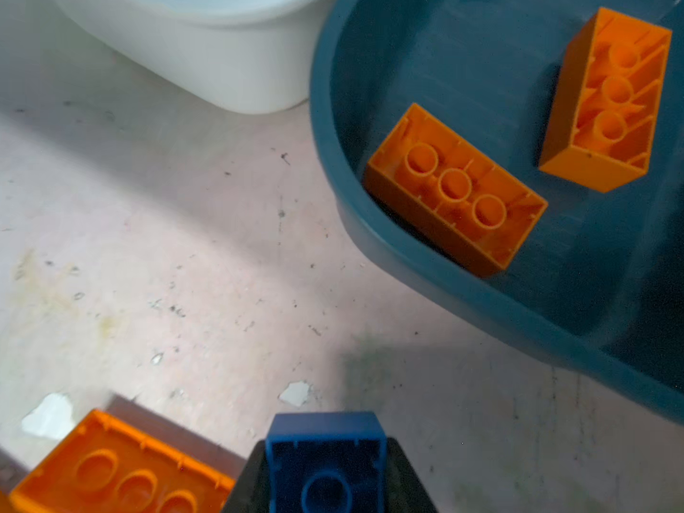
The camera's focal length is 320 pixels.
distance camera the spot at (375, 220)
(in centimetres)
7.9 centimetres or so.
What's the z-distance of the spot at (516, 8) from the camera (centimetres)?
Depth: 17.3 centimetres.
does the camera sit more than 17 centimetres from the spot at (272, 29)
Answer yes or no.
No.
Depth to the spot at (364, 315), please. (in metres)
Roughly 0.142 metres.
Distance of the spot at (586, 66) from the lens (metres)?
Roughly 0.145 metres.
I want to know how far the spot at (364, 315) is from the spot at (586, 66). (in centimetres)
It comes to 13.6 centimetres.
